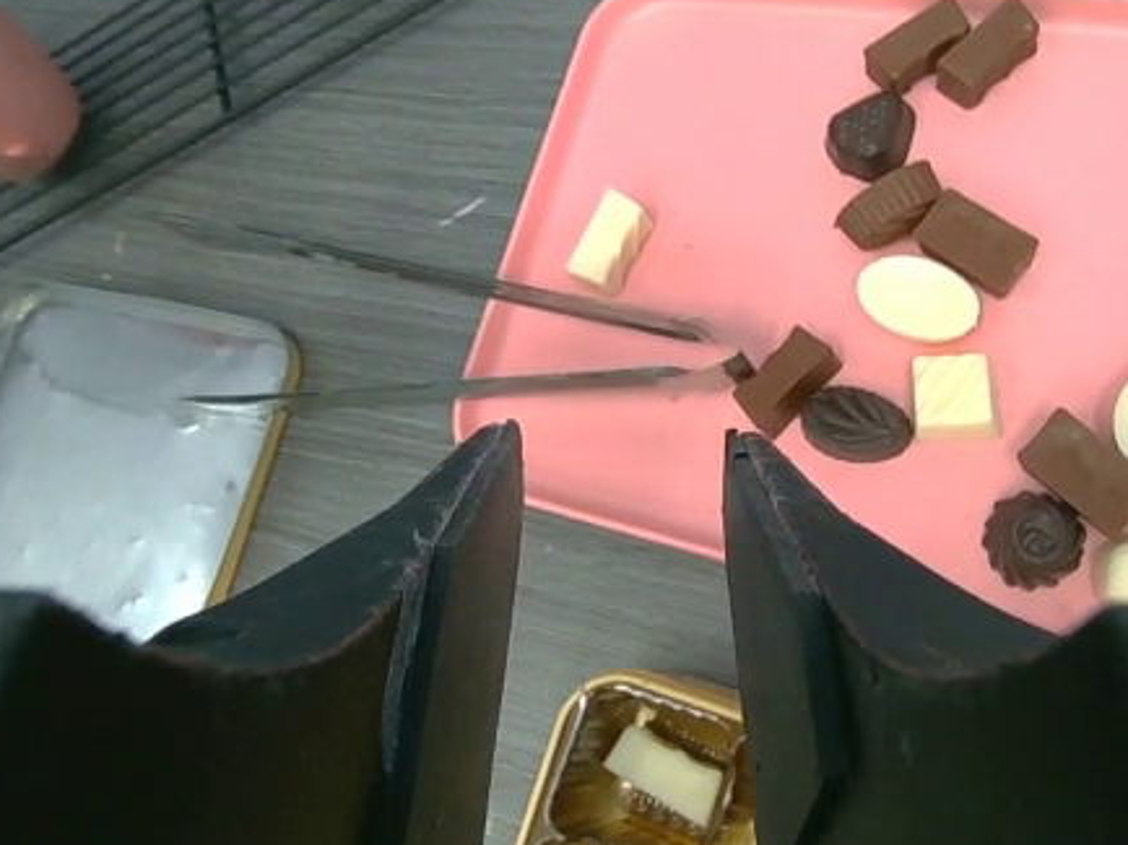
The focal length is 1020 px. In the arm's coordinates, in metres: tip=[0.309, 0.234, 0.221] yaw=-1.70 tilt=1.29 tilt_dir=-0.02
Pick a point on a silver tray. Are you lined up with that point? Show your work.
Silver tray: at (68, 479)
Spot straight below the gripper: (846, 617)
Error right in the image ≈ -0.336 m
Error up in the image ≈ 0.070 m
Image right, in the arm's axes = (cos(yaw), sin(yaw)) = (cos(-1.70), sin(-1.70)) = (-0.129, -0.992)
Image up, in the arm's axes = (-sin(yaw), cos(yaw)) = (0.992, -0.129)
Move = error right * image right + error up * image up = -0.336 * (-0.129, -0.992) + 0.070 * (0.992, -0.129) = (0.113, 0.324) m
New position = tip + move = (0.309, 0.234) + (0.113, 0.324) = (0.422, 0.558) m
Distance to move = sqrt(0.113^2 + 0.324^2) = 0.343 m
Lined up (within 0.02 m)? 0.343 >= 0.02, so no
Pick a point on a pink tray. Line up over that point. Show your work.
Pink tray: at (703, 87)
Spot straight below the gripper: (846, 617)
Error right in the image ≈ -0.039 m
Error up in the image ≈ 0.202 m
Image right, in the arm's axes = (cos(yaw), sin(yaw)) = (cos(-1.70), sin(-1.70)) = (-0.129, -0.992)
Image up, in the arm's axes = (-sin(yaw), cos(yaw)) = (0.992, -0.129)
Move = error right * image right + error up * image up = -0.039 * (-0.129, -0.992) + 0.202 * (0.992, -0.129) = (0.205, 0.013) m
New position = tip + move = (0.309, 0.234) + (0.205, 0.013) = (0.514, 0.247) m
Distance to move = sqrt(0.205^2 + 0.013^2) = 0.205 m
Lined up to begin with (within 0.02 m)? 0.205 >= 0.02, so no
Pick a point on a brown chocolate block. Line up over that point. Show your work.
Brown chocolate block: at (1066, 458)
Spot straight below the gripper: (846, 617)
Error right in the image ≈ 0.070 m
Error up in the image ≈ 0.040 m
Image right, in the arm's axes = (cos(yaw), sin(yaw)) = (cos(-1.70), sin(-1.70)) = (-0.129, -0.992)
Image up, in the arm's axes = (-sin(yaw), cos(yaw)) = (0.992, -0.129)
Move = error right * image right + error up * image up = 0.070 * (-0.129, -0.992) + 0.040 * (0.992, -0.129) = (0.031, -0.075) m
New position = tip + move = (0.309, 0.234) + (0.031, -0.075) = (0.340, 0.159) m
Distance to move = sqrt(0.031^2 + (-0.075)^2) = 0.081 m
Lined up to begin with (within 0.02 m)? 0.081 >= 0.02, so no
